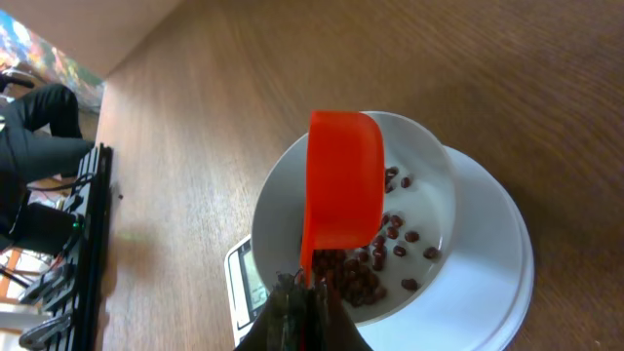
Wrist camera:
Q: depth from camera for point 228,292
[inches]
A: 10.9 inches
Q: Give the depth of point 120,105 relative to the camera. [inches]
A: 26.8 inches
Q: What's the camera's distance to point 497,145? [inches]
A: 8.9 inches
